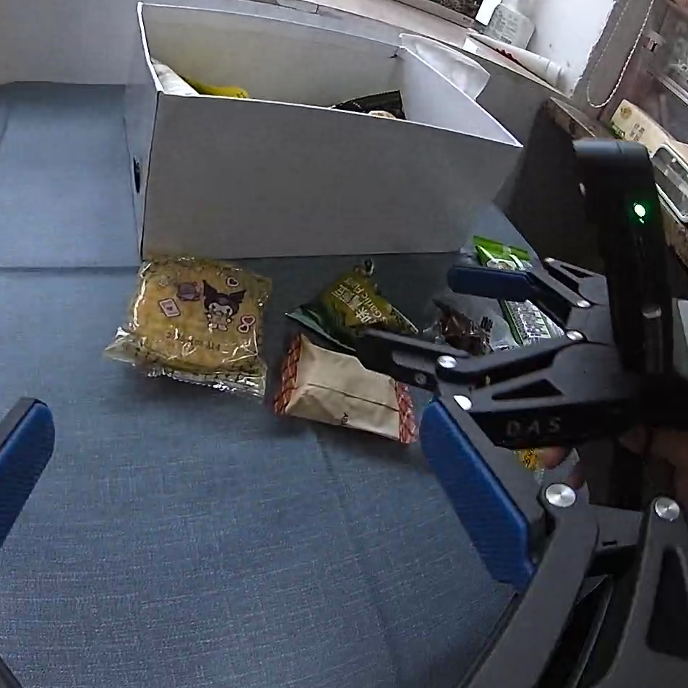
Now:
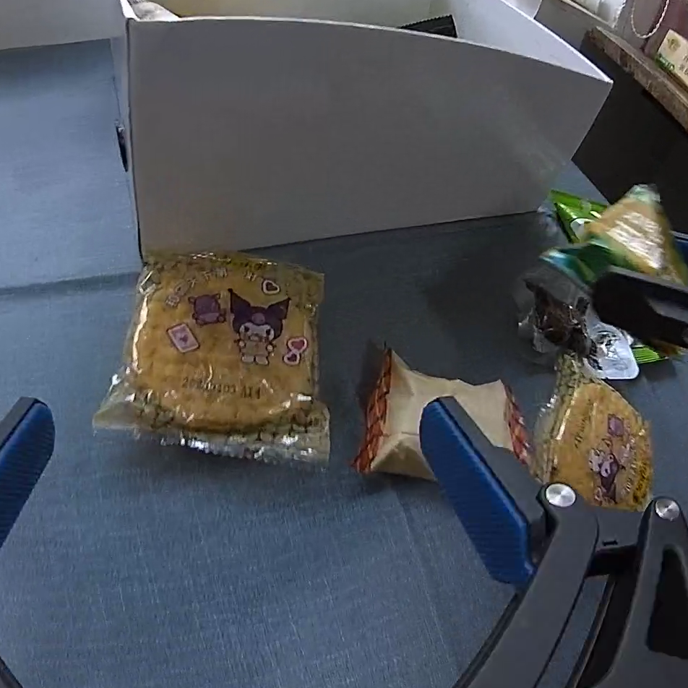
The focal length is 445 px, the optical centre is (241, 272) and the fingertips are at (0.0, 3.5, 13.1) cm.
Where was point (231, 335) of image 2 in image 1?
[202, 310]
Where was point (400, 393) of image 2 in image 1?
[306, 360]
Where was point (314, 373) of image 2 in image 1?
[258, 339]
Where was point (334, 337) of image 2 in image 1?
[275, 318]
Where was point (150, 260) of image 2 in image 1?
[148, 257]
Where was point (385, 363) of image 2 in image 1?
[296, 339]
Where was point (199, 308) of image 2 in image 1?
[181, 290]
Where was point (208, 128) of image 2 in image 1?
[201, 169]
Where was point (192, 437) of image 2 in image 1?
[171, 371]
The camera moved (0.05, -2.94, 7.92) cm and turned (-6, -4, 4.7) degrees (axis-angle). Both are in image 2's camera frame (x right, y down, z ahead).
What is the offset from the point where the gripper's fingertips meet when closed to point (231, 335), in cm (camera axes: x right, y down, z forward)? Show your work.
Match in image 1: (202, 310)
Lens distortion: small
Without the rotation = (202, 310) rotated by (6, 4, -4.7) degrees = (235, 265)
Disparity in y = 265 - 335 = -70 px
Pixels from centre = 265 - 272 = -7 px
Depth = (focal length * move down - pixels from centre * move ahead) / disparity = (445 * (-2.94) - (-7) * 7.92) / (-70) = (-1308.3 - (-55.44)) / (-70) = -1252.86 / (-70) = 17.9 cm
Right of the camera = (x - centre x) * depth / focal length = (231 - 241) * 17.9 / 445 = -0.4 cm
Down from the camera = (y - centre y) * depth / focal length = (335 - 272) * 17.9 / 445 = 2.5 cm
Offset = (right, down, depth) - fingertips = (-0.4, 2.5, 17.9) - (0.0, 3.5, 13.1) = (-0.4, -1.0, 4.8) cm
Is that point where the fingertips would close? no
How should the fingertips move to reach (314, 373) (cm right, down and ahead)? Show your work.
Match in image 1: (258, 339)
Lens distortion: small
Without the rotation = (258, 339) rotated by (6, 4, -4.7) degrees = (292, 289)
Disparity in y = 289 - 373 = -84 px
Pixels from centre = 289 - 272 = 17 px
Depth = (focal length * move down - pixels from centre * move ahead) / disparity = (445 * (-2.94) - 17 * 7.92) / (-84) = (-1308.3 - 134.64) / (-84) = -1442.94 / (-84) = 17.2 cm
Right of the camera ≈ 2.9 cm
Down from the camera ≈ 4.0 cm
Offset = (right, down, depth) - fingertips = (2.9, 4.0, 17.2) - (0.0, 3.5, 13.1) = (2.9, 0.5, 4.1) cm
Is that point where the fingertips would close? no
